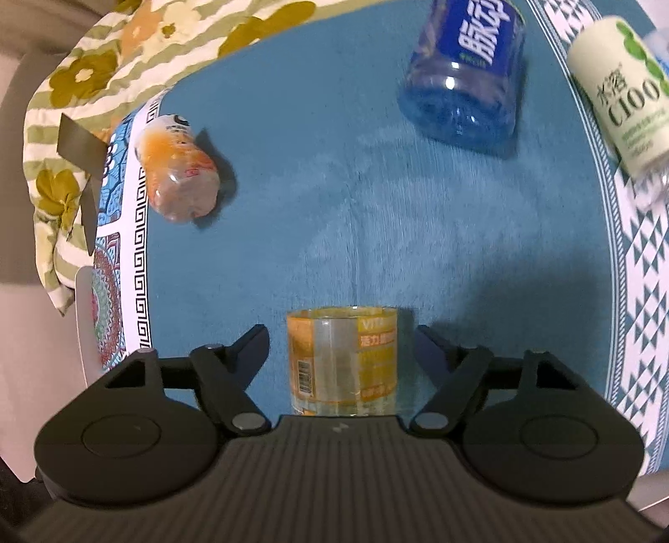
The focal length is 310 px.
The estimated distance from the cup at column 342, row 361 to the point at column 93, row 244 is 0.809 metres.
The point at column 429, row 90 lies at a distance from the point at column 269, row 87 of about 0.157 metres.
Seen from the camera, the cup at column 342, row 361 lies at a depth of 0.135 metres.
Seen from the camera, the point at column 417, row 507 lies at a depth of 0.035 metres.
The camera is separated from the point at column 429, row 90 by 0.130 metres.
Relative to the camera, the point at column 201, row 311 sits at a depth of 0.246 metres.
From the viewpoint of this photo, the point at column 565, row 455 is 0.037 metres away.
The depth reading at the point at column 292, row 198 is 0.216 metres.
